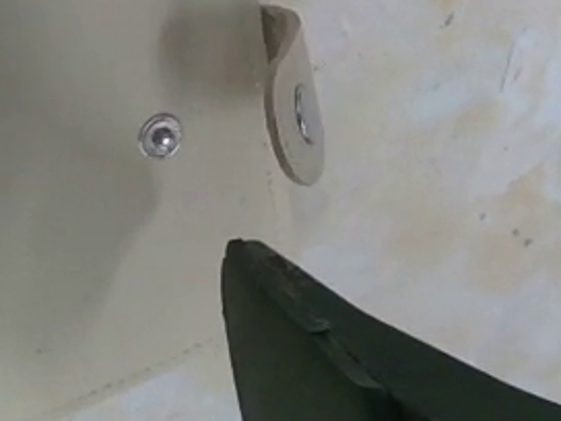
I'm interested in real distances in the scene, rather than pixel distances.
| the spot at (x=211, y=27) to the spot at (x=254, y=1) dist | 16 millimetres |
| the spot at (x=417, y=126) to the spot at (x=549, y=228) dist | 55 millimetres |
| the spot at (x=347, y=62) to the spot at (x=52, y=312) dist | 84 millimetres |
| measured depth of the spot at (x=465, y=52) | 215 millimetres |
